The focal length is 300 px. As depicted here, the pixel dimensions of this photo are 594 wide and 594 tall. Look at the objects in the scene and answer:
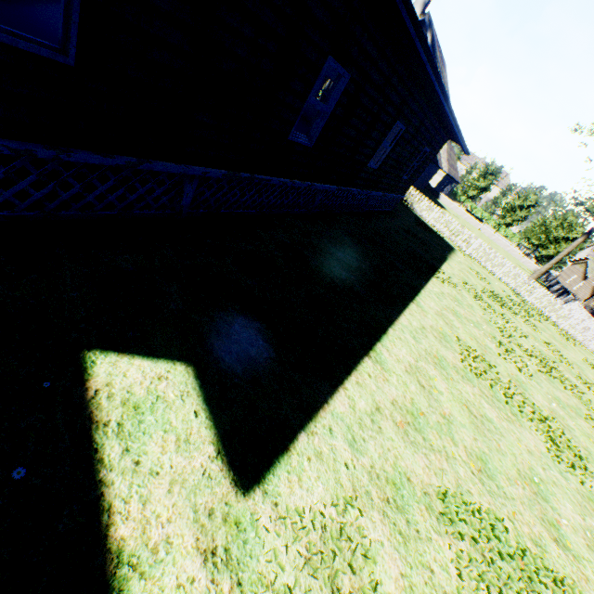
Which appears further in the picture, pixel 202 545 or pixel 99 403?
pixel 99 403

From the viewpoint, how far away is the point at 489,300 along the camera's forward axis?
1459 cm

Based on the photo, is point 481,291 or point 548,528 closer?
point 548,528

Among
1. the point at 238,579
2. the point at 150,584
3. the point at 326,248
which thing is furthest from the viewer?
the point at 326,248

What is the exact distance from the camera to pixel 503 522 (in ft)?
14.6

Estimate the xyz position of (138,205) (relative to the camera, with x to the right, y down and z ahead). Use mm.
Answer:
(-2633, -1521, 4941)

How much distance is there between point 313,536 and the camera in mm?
2959

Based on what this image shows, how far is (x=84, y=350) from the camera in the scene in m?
3.09

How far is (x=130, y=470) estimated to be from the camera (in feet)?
8.47

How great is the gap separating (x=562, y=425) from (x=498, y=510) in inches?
221

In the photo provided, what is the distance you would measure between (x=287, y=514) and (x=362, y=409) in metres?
2.01

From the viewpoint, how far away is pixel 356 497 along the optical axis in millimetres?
3449

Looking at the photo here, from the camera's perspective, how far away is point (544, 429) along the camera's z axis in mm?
7254

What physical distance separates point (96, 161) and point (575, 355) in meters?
21.7

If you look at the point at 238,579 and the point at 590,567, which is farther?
the point at 590,567

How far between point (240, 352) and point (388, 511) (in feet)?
8.81

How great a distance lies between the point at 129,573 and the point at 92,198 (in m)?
4.40

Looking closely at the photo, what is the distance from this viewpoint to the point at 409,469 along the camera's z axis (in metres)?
4.23

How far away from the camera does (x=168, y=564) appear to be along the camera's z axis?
7.52 ft

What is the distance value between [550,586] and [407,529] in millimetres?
2456

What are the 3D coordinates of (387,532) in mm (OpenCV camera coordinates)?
(1034, 2689, 3395)

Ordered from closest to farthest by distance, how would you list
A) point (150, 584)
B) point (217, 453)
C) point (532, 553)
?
point (150, 584) → point (217, 453) → point (532, 553)

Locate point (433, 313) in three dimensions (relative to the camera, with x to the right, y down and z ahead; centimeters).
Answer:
(426, 51, 925)
